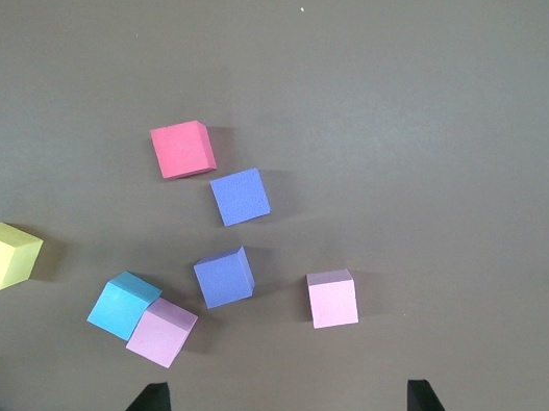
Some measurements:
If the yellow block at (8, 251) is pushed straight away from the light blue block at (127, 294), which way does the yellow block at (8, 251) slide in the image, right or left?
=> left
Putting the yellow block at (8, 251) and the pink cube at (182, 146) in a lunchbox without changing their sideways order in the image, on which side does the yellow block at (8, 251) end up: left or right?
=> left
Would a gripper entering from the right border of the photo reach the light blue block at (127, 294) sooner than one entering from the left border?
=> no
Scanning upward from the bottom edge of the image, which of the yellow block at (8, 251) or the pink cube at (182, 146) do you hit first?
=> the yellow block
